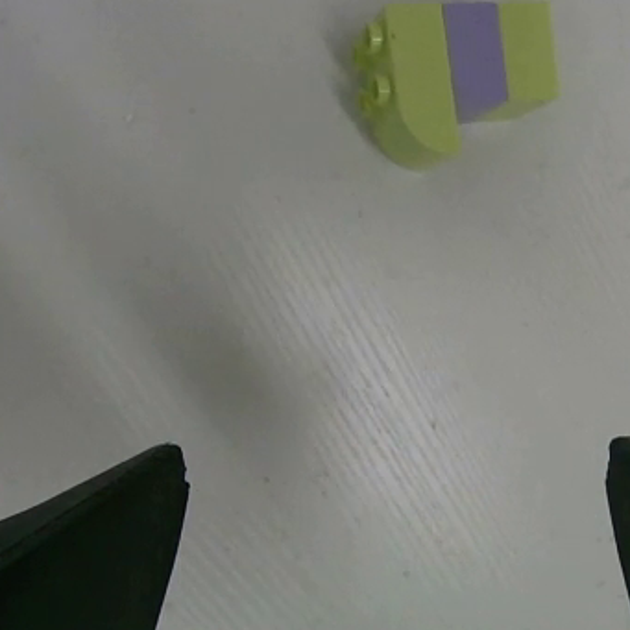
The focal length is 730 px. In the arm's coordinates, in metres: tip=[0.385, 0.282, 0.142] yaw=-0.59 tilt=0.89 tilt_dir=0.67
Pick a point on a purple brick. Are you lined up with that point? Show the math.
Purple brick: pixel (473, 24)
Where the gripper would land if lowered vertically: (294, 409)
Offset right in the image ≈ 0.052 m
Offset up in the image ≈ 0.122 m
Image right, in the arm's axes = (cos(yaw), sin(yaw)) = (cos(-0.59), sin(-0.59)) = (0.831, -0.556)
Image up, in the arm's axes = (-sin(yaw), cos(yaw)) = (0.556, 0.831)
Move = offset right × image right + offset up × image up = 0.052 × (0.831, -0.556) + 0.122 × (0.556, 0.831) = (0.111, 0.072) m
New position = tip + move = (0.385, 0.282) + (0.111, 0.072) = (0.496, 0.354) m
Distance to move = √(0.111² + 0.072²) = 0.132 m
Lined up (within 0.02 m)? 0.132 ≥ 0.02, so no
